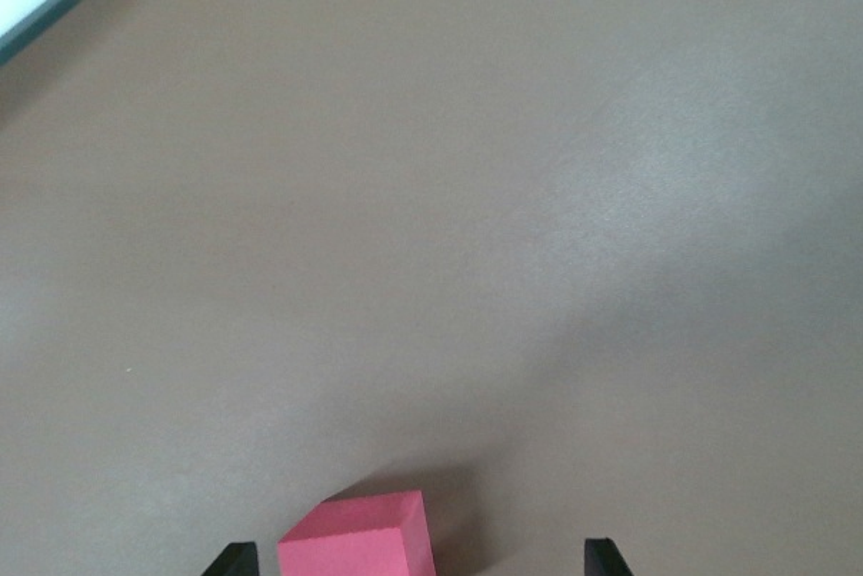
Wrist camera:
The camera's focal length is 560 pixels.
[request] TCP to the reddish-pink matte cube, side/vertical/depth components (centimetres)? No need to be exact.
[reply] 4 left / 5 down / 8 forward
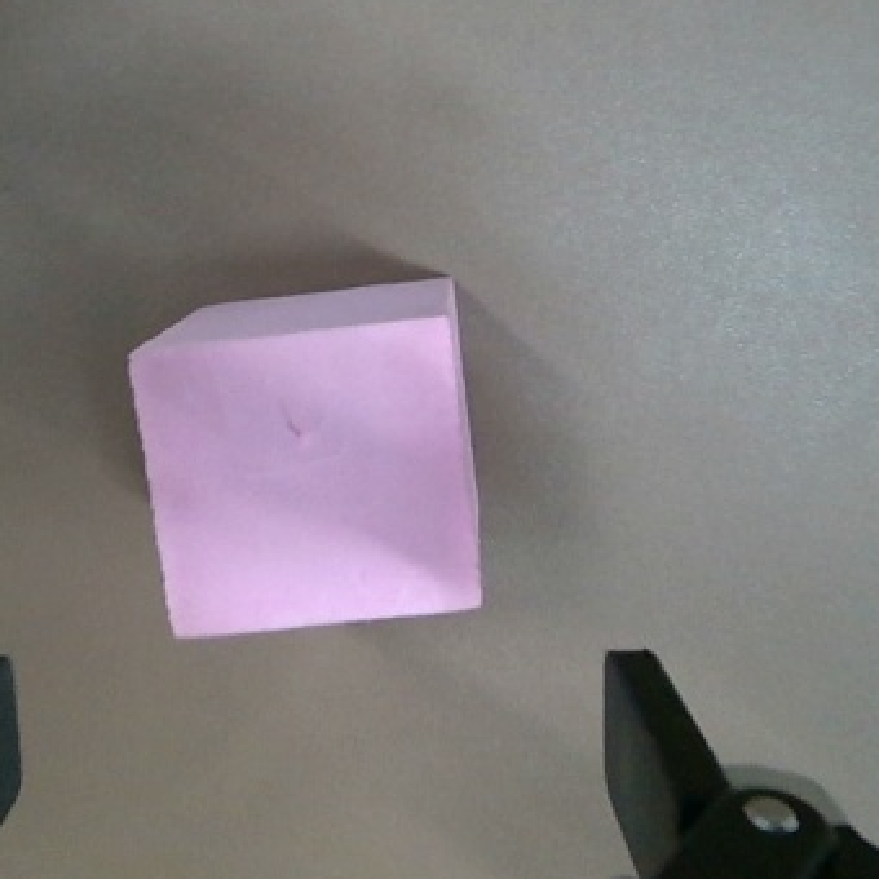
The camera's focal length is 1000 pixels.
[request] TCP to the pink block at [306, 425], side/vertical/depth components (centimetres)? No need to be exact.
[reply] 0 left / 3 up / 3 forward
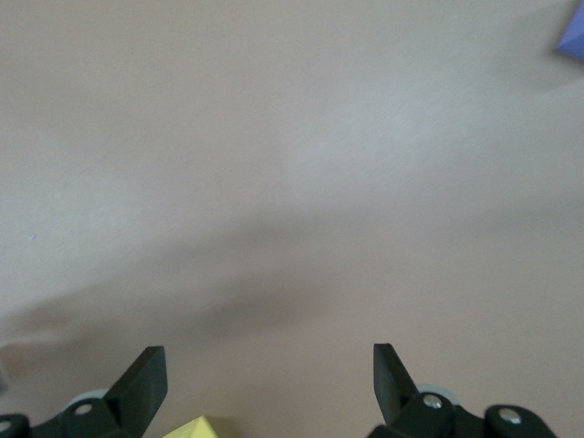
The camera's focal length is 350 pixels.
[request] TCP to the purple block, side/vertical/depth components (centimetres)? No need to be exact.
[reply] 29 right / 21 up / 21 forward
